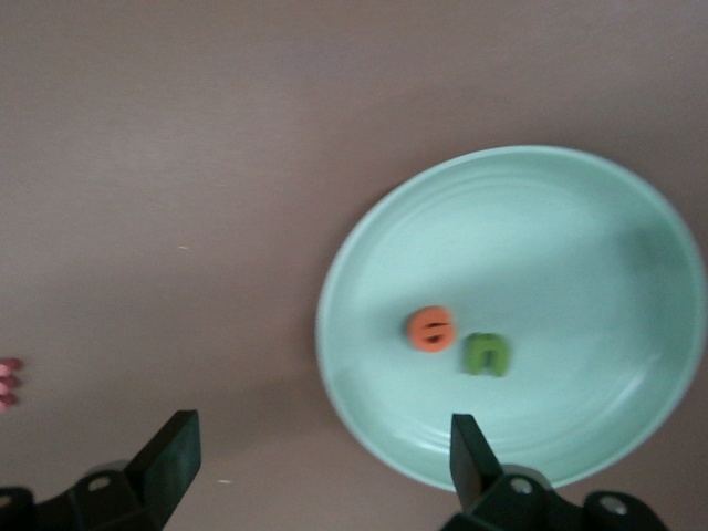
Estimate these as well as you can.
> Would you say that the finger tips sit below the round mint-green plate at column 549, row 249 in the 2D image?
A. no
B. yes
B
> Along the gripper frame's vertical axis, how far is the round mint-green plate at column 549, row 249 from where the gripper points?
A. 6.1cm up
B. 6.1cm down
A
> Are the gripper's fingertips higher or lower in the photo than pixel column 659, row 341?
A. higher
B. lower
B
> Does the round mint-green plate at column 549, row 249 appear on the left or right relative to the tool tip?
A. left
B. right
B
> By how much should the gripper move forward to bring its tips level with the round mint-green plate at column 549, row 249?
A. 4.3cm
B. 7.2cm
B
